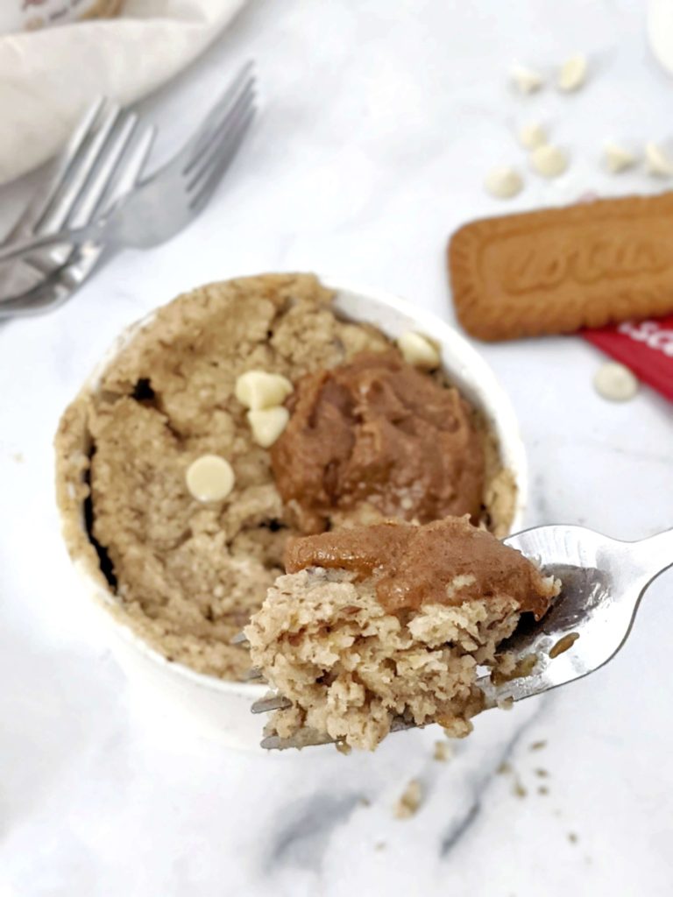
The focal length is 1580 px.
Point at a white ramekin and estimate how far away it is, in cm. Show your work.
Position in the image: (235, 697)
Opposite edges: (149, 711), (457, 335)
Size in pixels = √((457 - 149)² + (711 - 335)²) = 486 px
Physical size ≈ 9.0 cm
Depth = focal length · physical size / size in pixels = 1580 · 9.0 / 486 = 29.3 cm
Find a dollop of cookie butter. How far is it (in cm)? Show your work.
Position in the image: (425, 565)
Opposite edges: (288, 547), (555, 587)
Size in pixels = √((555 - 288)² + (587 - 547)²) = 270 px
Physical size ≈ 4.1 cm
Depth = focal length · physical size / size in pixels = 1580 · 4.1 / 270 = 24.0 cm
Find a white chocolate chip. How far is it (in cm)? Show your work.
Position in the image: (262, 389)
Opposite edges: (234, 390), (293, 387)
Size in pixels = √((293 - 234)² + (390 - 387)²) = 59 px
Physical size ≈ 1.1 cm
Depth = focal length · physical size / size in pixels = 1580 · 1.1 / 59 = 29.5 cm
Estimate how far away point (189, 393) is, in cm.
29.8
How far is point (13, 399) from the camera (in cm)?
33.1
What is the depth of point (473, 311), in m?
0.336
